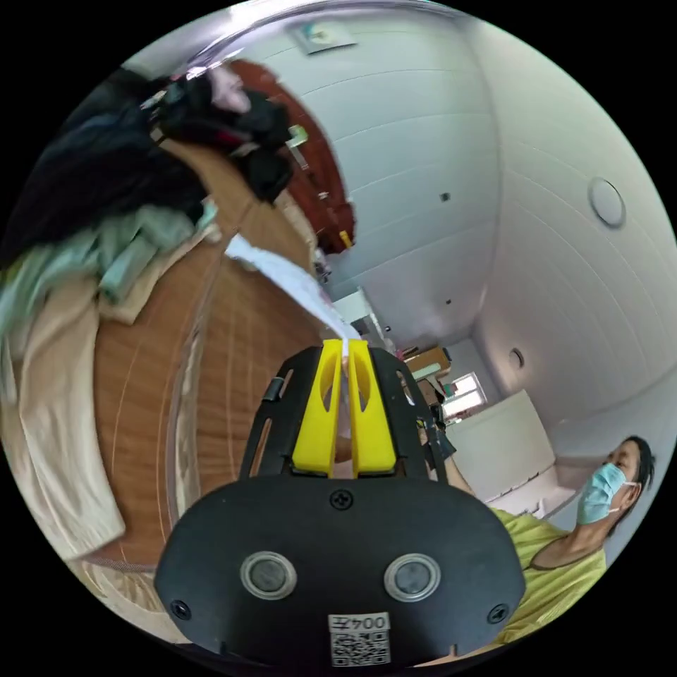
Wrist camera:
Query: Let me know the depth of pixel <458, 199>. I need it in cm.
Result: 195.0cm
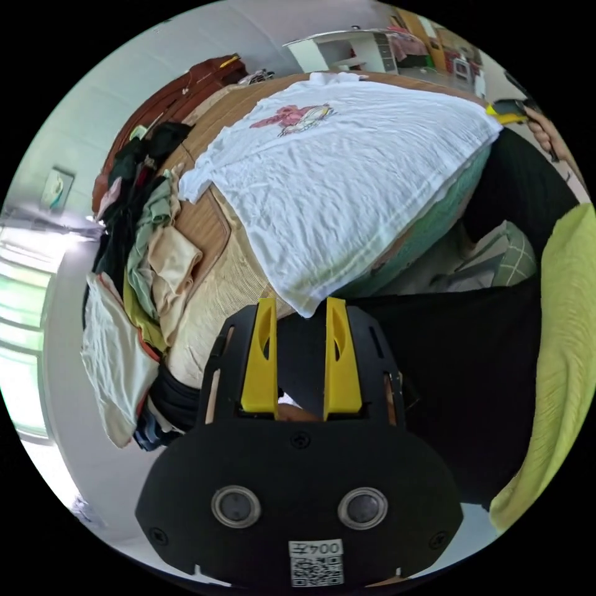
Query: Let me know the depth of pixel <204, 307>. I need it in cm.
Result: 27.7cm
